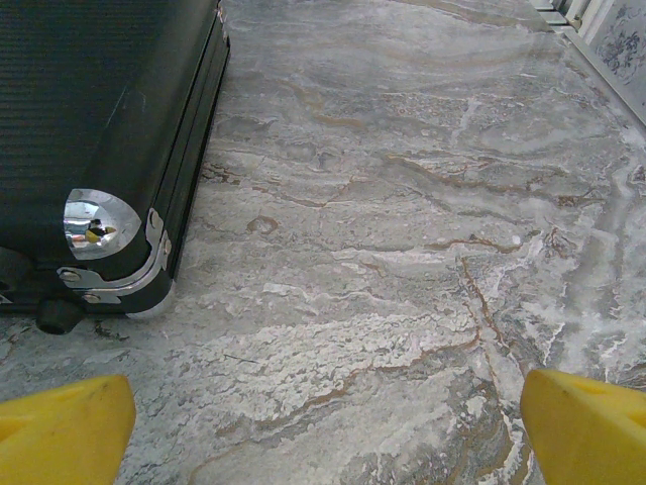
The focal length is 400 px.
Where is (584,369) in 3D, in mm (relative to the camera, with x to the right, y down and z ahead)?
(103, 50, 154)

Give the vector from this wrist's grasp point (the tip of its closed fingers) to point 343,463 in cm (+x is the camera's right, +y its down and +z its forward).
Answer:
(0.5, 3.9, 3.9)

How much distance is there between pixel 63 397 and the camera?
7.9cm

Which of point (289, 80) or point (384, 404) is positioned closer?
point (384, 404)

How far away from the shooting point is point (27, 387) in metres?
0.145

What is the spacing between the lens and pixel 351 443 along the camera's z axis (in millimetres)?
136

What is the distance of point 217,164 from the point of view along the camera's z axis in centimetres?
21.8

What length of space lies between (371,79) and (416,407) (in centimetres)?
21.6

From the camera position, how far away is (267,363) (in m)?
0.153

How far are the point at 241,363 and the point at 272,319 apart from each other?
21 mm

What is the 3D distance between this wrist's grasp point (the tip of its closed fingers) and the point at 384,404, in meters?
0.060

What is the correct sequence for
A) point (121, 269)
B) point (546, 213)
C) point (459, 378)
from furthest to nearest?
point (546, 213), point (459, 378), point (121, 269)

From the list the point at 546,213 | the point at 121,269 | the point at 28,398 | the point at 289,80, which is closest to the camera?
the point at 28,398

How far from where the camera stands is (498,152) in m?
0.231

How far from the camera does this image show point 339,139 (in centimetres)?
23.3

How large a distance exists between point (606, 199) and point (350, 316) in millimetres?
157

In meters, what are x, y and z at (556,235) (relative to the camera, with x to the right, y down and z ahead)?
(0.115, -0.003, 0.194)

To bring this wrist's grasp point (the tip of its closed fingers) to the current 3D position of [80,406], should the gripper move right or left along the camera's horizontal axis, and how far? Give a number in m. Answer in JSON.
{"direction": "left", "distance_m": 0.048}

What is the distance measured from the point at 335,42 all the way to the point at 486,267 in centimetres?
21.4

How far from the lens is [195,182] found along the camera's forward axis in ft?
0.629

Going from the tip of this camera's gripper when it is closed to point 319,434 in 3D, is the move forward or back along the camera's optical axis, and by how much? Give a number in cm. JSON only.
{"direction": "forward", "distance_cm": 4.5}

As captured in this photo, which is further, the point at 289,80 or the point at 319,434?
the point at 289,80

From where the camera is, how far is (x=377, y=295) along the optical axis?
0.172 metres

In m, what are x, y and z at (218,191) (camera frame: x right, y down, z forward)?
(-0.055, -0.027, 0.206)

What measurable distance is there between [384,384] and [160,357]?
8.7cm

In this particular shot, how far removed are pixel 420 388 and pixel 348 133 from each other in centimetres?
15.1

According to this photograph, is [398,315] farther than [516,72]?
No
